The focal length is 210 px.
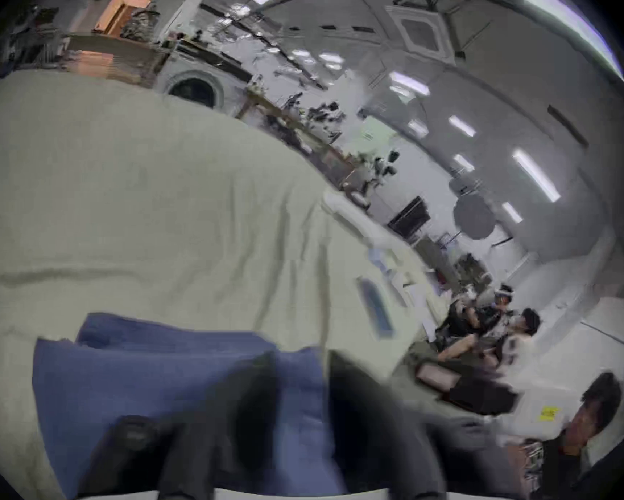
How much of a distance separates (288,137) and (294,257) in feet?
14.85

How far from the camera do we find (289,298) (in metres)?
0.28

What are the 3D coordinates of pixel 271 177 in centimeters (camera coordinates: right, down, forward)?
(-11.2, -20.6, 55.4)

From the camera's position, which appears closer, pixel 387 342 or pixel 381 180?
pixel 387 342

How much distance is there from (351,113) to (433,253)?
17.999ft

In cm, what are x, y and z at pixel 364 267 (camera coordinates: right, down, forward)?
(14.8, 4.7, 56.6)

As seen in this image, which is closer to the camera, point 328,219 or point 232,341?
point 232,341

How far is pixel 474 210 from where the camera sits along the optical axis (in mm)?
2795

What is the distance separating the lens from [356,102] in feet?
18.74

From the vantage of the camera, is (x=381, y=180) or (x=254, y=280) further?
(x=381, y=180)

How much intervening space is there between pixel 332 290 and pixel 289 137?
14.909 feet

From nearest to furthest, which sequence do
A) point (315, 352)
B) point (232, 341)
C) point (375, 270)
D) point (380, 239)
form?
point (232, 341), point (315, 352), point (375, 270), point (380, 239)

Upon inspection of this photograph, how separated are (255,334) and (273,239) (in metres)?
0.18

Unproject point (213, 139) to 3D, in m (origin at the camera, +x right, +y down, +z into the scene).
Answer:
(-0.268, -0.310, 0.478)

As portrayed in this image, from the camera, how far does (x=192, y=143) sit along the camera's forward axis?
0.39 metres

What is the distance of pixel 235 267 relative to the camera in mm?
254

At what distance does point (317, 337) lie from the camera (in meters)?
0.27

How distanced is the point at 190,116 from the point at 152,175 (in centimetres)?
43.5

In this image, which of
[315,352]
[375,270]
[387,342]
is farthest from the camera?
[375,270]

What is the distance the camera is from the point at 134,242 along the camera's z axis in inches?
6.53

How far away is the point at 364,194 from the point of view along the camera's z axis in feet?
14.13

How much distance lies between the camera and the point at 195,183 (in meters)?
0.30

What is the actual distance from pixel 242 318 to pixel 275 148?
85.6cm
